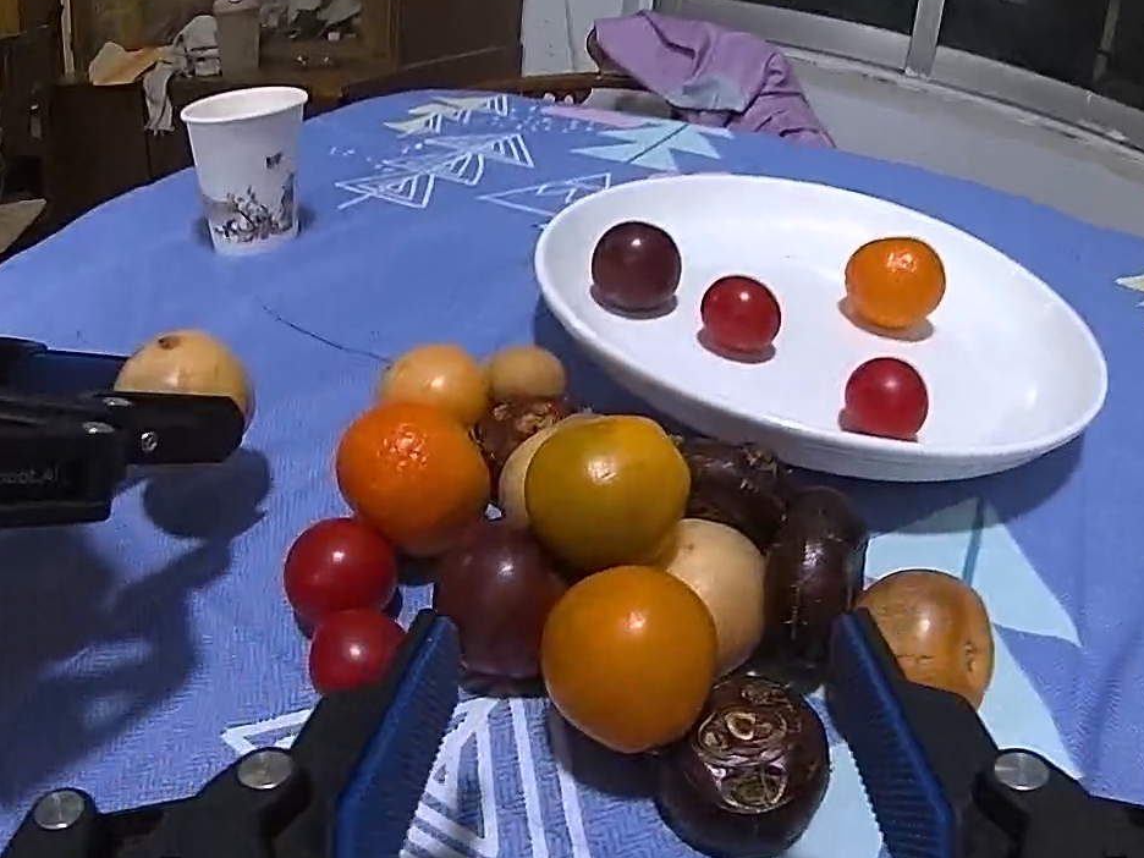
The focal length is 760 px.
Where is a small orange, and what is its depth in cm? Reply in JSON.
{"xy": [414, 477], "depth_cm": 18.6}
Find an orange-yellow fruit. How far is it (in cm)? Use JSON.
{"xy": [185, 362], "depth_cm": 18.4}
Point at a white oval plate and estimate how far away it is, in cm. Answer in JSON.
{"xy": [1012, 367], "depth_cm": 32.0}
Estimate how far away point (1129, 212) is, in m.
1.158
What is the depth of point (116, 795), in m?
0.133
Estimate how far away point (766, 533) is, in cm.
20.2
